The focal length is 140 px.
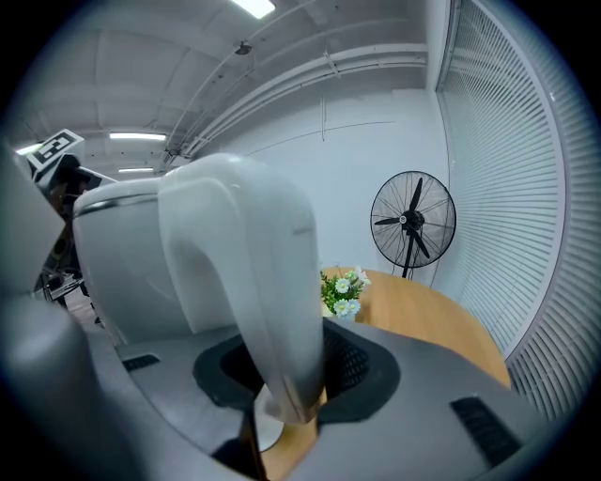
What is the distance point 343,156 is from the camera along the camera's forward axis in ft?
4.876

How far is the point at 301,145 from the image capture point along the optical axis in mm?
1727

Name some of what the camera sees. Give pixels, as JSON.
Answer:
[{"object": "white disc", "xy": [267, 427]}]

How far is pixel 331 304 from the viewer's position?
34.8cm

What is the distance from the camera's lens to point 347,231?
5.383ft

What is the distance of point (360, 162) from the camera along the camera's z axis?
55.27 inches

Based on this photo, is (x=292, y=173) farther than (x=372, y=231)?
Yes

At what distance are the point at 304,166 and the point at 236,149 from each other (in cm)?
172.6

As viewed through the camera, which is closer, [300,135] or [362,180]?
[362,180]

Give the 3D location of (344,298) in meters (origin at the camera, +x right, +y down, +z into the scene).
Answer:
(0.108, 0.139, 0.336)

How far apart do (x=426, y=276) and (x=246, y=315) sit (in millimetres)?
1627

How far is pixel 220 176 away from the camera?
57 millimetres

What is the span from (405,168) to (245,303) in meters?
1.736

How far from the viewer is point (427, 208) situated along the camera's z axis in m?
0.807

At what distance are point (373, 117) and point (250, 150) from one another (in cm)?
203.5

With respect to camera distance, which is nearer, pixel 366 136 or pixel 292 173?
pixel 366 136

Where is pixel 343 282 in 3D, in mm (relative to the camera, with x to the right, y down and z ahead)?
(106, 99, 344)

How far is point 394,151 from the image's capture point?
1.177m
